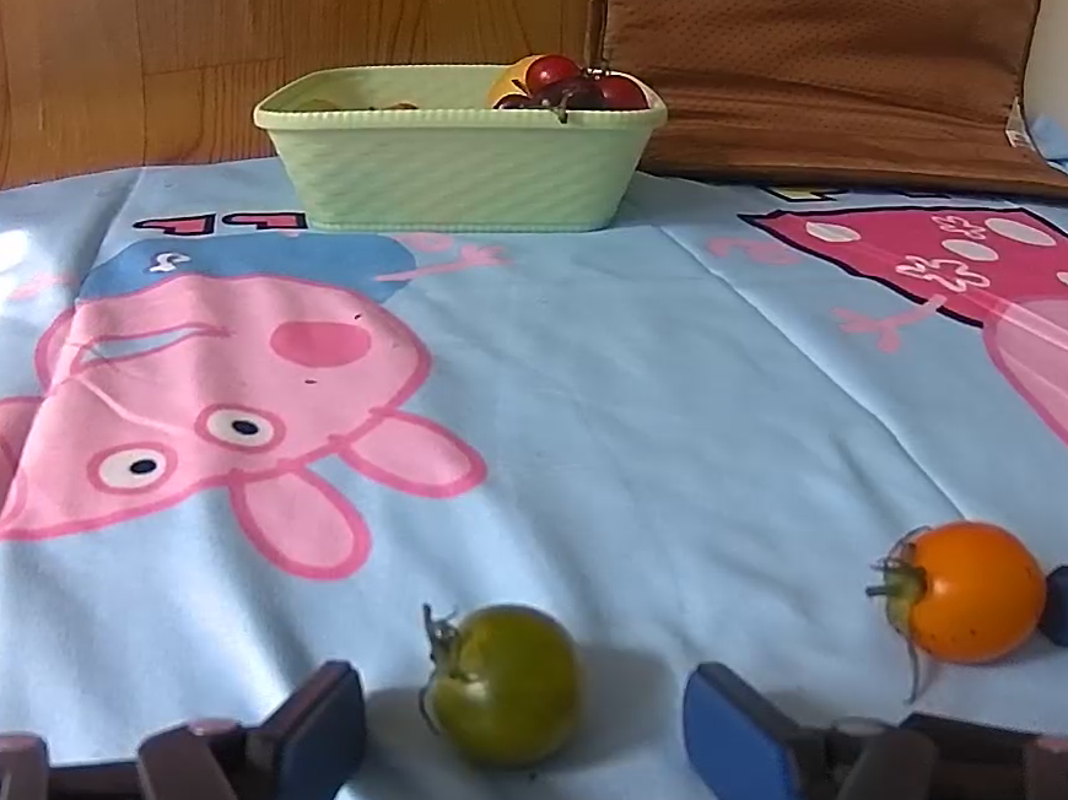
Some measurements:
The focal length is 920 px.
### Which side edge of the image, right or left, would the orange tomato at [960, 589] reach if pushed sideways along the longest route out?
Left

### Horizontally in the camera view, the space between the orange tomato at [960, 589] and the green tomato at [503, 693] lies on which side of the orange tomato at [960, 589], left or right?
Left

